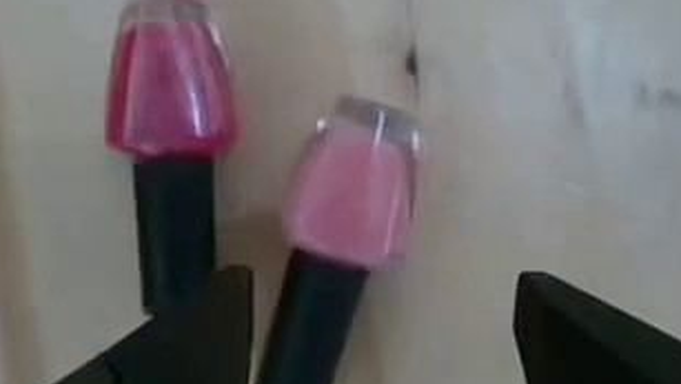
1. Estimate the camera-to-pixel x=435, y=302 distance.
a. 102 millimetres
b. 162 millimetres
b.
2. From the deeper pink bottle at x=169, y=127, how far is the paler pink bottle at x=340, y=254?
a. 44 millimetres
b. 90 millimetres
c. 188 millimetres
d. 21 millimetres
a.
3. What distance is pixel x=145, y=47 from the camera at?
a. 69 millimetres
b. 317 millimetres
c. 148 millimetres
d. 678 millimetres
c.
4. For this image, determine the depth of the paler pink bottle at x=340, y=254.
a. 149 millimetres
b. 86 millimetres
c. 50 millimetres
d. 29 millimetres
a.
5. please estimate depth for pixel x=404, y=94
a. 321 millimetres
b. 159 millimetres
b.
